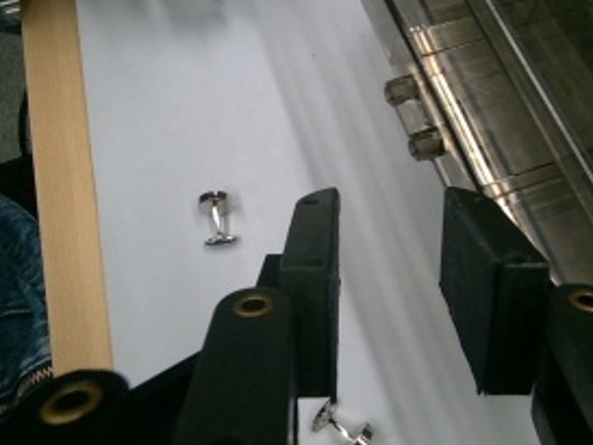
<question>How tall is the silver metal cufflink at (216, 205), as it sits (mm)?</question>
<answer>17 millimetres.</answer>
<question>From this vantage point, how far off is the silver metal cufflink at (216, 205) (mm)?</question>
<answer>252 millimetres.</answer>
